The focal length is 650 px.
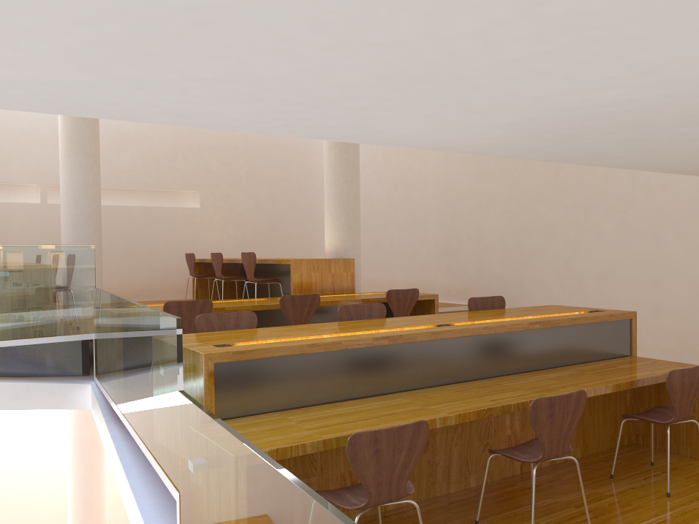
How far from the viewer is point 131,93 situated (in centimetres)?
76

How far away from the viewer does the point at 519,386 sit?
3.57 m

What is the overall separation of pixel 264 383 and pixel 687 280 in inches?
171

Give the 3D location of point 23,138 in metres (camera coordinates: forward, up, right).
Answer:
(8.64, 1.63, -4.31)

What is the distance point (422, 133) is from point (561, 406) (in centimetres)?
231

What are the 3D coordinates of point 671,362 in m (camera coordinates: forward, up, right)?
(4.26, -0.67, 2.13)

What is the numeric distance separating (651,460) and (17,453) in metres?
7.86

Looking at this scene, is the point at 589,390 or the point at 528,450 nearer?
the point at 528,450

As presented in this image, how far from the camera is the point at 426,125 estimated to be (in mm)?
963

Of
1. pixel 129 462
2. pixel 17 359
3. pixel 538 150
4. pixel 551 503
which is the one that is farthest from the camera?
pixel 17 359

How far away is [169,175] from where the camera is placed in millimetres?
9664

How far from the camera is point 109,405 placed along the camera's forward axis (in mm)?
5088

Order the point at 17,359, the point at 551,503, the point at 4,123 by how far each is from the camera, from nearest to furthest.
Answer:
the point at 551,503, the point at 17,359, the point at 4,123

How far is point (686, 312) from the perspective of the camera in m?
5.72

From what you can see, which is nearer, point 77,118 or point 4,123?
point 77,118

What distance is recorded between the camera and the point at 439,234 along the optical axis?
859cm

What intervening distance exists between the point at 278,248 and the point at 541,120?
9.78 metres

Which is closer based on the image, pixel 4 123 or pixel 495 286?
pixel 495 286

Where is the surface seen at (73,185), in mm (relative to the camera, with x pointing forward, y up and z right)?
(7224, 840, -3052)

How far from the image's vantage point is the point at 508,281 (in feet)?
24.8

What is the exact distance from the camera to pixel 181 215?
977 cm

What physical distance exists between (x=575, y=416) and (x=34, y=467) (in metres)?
8.02

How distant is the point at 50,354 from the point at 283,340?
3235mm
